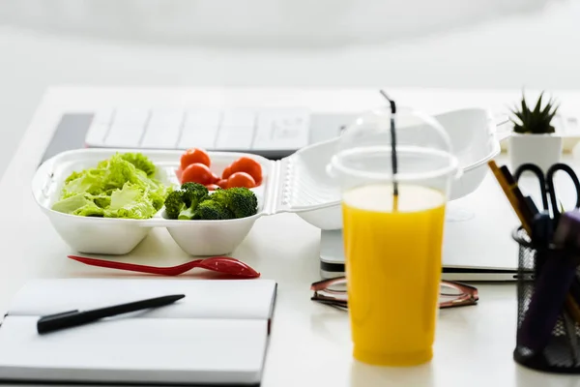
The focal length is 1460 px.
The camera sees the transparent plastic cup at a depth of 100.6 cm.
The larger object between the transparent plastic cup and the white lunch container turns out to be the white lunch container.
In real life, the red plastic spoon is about 15.6 cm long.
